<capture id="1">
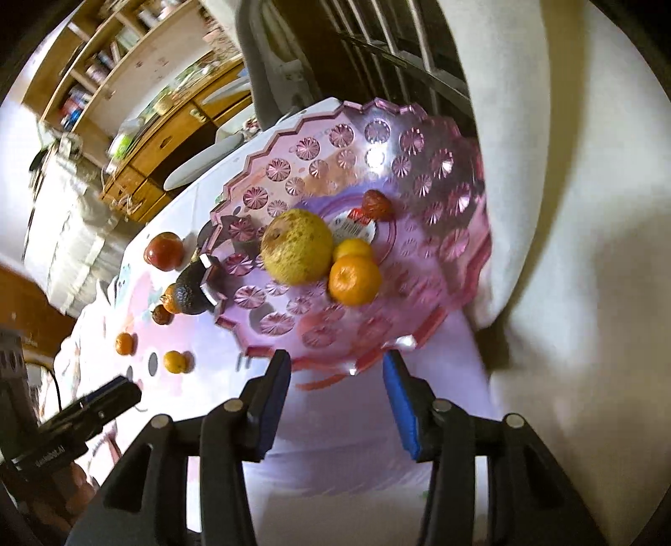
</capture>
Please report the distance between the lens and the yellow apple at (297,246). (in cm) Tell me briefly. 20.3 cm, roughly.
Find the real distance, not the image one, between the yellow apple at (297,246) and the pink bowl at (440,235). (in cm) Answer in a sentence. I'd say 11.7 cm.
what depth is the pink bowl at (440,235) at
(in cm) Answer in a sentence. I'd estimate 19.3 cm.
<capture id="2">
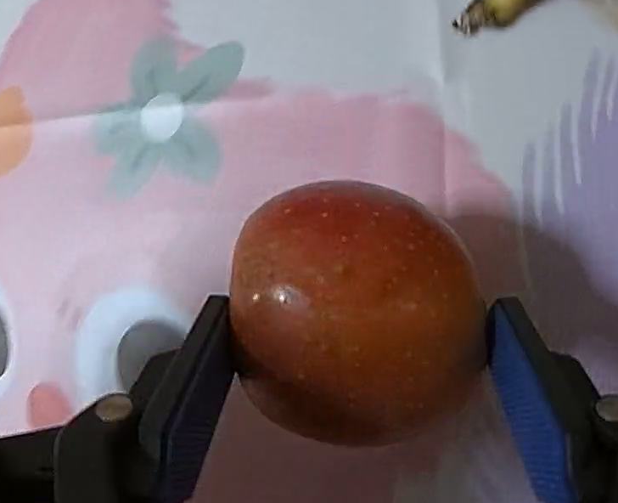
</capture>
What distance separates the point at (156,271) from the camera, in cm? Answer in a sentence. The depth is 20.3 cm.
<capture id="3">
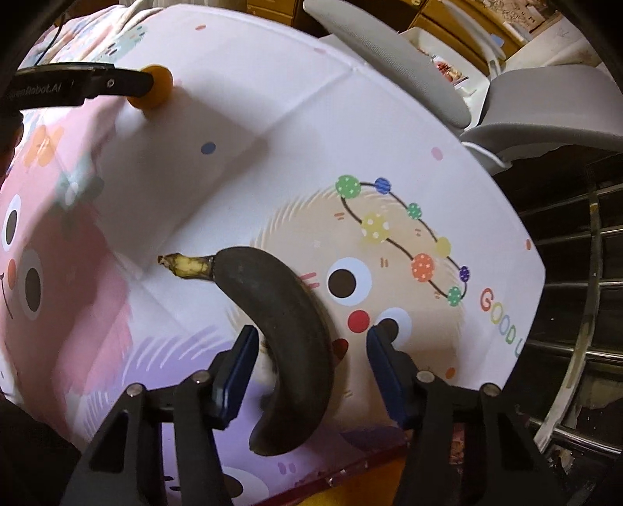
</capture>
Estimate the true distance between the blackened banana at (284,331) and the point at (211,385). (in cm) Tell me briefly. About 4.8 cm, straight-line.
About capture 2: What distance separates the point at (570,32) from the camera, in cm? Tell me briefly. Somewhere near 16.1 cm.
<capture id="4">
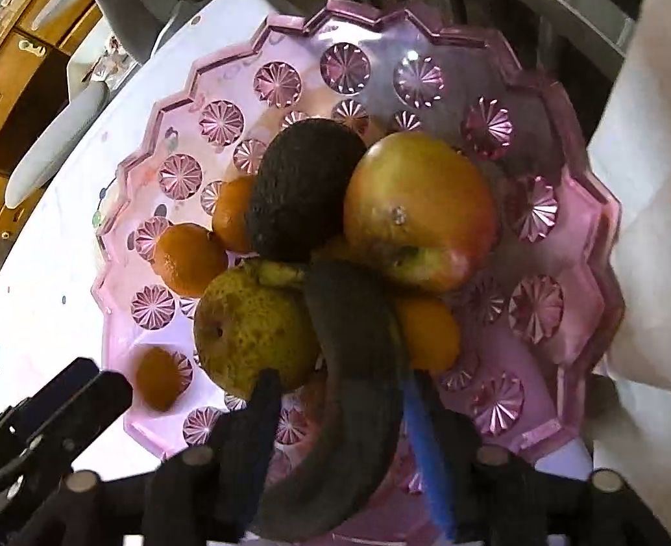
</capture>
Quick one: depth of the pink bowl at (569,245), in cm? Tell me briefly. 13.7 cm from the camera.
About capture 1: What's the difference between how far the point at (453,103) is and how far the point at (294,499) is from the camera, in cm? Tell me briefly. Something like 3.4 cm.
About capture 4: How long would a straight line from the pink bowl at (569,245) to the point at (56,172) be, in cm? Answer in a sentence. I get 54.8 cm.
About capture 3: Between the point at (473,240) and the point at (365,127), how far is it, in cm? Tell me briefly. Somewhere around 12.8 cm.
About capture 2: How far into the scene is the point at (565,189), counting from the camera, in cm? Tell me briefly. Depth: 15.9 cm.
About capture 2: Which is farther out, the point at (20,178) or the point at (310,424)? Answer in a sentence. I think the point at (20,178).
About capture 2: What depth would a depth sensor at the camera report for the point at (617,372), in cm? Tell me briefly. Approximately 14.9 cm.
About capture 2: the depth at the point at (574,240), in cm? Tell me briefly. Approximately 15.7 cm.
